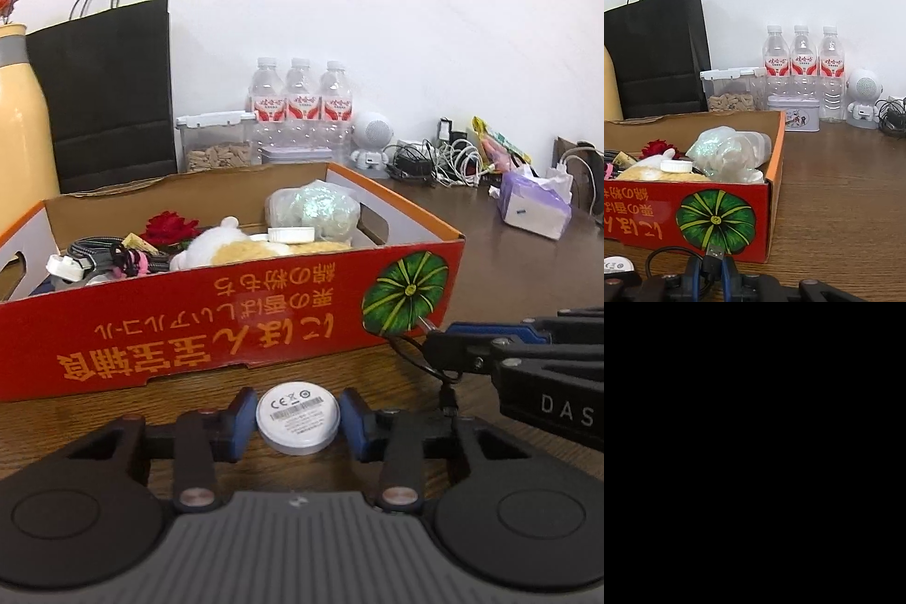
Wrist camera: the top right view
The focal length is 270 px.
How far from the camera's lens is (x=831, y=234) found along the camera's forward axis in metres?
0.225

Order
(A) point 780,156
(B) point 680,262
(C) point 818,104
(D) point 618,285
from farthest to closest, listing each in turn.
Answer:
1. (C) point 818,104
2. (A) point 780,156
3. (B) point 680,262
4. (D) point 618,285

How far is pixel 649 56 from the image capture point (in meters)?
0.540

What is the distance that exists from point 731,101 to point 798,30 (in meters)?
0.238

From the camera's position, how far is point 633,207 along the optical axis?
185 mm

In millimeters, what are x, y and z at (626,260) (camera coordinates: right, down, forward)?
(-100, 84, 178)

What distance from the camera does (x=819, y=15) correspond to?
0.566 m

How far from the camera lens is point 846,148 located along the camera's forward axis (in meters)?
0.443

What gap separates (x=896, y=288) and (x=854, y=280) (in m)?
0.036

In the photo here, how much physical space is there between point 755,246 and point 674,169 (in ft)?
0.332

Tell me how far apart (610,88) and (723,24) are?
0.308 metres

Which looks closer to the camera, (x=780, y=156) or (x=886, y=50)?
(x=780, y=156)

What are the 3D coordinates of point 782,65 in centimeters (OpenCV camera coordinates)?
(6.5, -19.2, 57.4)

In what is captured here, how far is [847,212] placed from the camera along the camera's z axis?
0.256m

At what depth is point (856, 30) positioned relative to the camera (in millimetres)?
566

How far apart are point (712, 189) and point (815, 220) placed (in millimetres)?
122

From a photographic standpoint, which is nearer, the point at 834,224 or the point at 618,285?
the point at 618,285

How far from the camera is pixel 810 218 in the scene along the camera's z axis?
0.819ft

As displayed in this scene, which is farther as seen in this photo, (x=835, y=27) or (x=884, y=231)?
(x=835, y=27)

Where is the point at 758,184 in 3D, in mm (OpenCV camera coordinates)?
(2, 21, 165)

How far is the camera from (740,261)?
0.627 feet

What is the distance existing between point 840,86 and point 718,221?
1.607ft

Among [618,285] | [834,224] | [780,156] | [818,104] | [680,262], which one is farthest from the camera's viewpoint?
[818,104]
